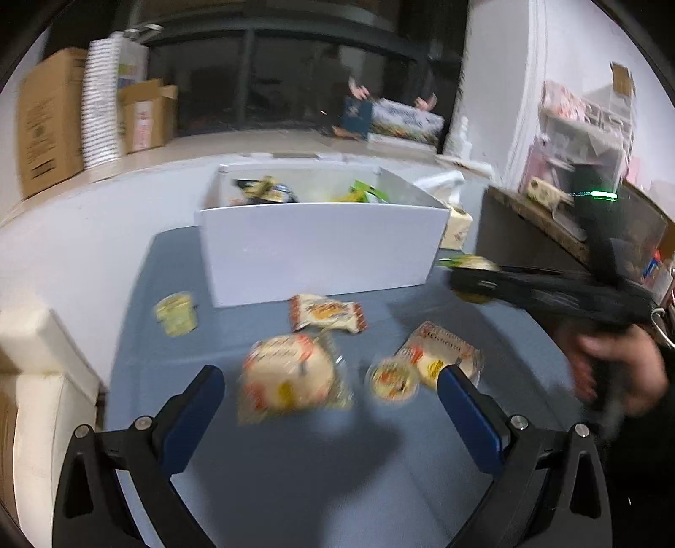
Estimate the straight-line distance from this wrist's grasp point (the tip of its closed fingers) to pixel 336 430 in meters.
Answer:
0.100

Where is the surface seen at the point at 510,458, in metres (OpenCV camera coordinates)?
(0.050, 0.046, 0.048)

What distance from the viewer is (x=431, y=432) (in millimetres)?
195

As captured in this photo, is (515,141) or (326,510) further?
(515,141)

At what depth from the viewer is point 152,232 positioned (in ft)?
1.327

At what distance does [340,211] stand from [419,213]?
99mm

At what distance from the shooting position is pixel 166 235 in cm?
39.9

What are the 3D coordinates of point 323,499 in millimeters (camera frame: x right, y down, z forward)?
(-7, 151, 144)

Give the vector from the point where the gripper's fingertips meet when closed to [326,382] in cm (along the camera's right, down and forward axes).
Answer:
(-0.5, 4.2, 8.0)

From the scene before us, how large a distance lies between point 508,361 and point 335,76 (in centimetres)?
107.7

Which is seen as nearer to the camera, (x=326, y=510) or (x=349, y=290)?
(x=326, y=510)

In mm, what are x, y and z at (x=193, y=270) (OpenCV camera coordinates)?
(-197, -30, 329)

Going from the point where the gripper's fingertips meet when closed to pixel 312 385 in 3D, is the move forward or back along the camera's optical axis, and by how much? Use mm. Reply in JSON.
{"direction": "forward", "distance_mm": 75}

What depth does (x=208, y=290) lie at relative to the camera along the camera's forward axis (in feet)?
0.989

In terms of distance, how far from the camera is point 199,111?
2.234 feet

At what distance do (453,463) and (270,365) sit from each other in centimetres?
18.3

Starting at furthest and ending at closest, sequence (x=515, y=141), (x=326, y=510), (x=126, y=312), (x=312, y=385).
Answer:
(x=515, y=141) > (x=126, y=312) > (x=312, y=385) > (x=326, y=510)

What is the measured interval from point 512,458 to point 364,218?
0.249 m

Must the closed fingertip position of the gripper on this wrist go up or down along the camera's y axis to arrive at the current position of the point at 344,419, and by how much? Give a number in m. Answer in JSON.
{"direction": "down", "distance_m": 0.073}

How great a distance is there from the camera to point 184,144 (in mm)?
529

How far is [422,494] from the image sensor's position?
0.149 m

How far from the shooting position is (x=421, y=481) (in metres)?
0.159

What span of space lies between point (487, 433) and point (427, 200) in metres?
0.332

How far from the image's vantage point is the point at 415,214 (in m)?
0.280

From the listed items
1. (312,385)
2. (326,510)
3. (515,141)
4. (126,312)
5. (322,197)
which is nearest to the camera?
(326,510)

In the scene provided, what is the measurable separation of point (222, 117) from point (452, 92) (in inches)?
35.74
